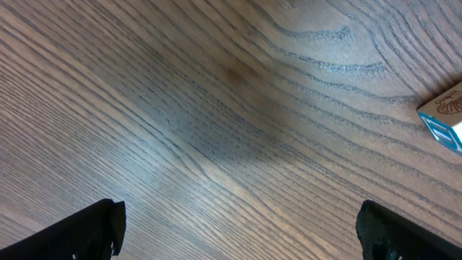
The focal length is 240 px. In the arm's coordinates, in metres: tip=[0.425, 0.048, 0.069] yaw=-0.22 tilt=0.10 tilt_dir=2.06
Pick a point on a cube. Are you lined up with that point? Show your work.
Cube: pixel (440, 113)
Where the gripper would land: (237, 139)
Gap right in the image: about 0.114 m
Gap up in the image: about 0.028 m
Image right, in the arm's axes = (cos(yaw), sin(yaw)) = (cos(-0.22), sin(-0.22)) = (0.976, -0.218)
Image up, in the arm's axes = (-sin(yaw), cos(yaw)) = (0.218, 0.976)
Move = gap right * image right + gap up * image up = 0.114 * (0.976, -0.218) + 0.028 * (0.218, 0.976) = (0.117, 0.002) m
Goal = tip + move = (0.425, 0.048) + (0.117, 0.002) = (0.542, 0.050) m
Distance to move = sqrt(0.117^2 + 0.002^2) = 0.117 m
Lined up (within 0.02 m)? 0.117 >= 0.02, so no
